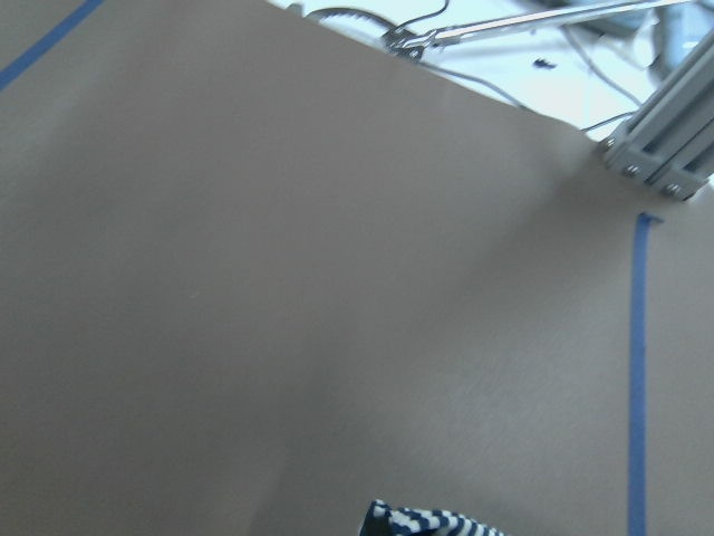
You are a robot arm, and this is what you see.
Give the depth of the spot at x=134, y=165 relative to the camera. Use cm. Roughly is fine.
Estimated at 28 cm.

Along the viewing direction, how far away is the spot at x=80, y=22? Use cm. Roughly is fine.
33 cm.

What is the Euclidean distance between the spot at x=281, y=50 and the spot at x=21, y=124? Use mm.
Around 169 mm, point to point.

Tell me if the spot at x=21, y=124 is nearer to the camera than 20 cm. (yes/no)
no

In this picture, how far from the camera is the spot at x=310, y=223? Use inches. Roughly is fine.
Approximately 12 in.

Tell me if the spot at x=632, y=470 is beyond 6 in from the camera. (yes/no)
yes

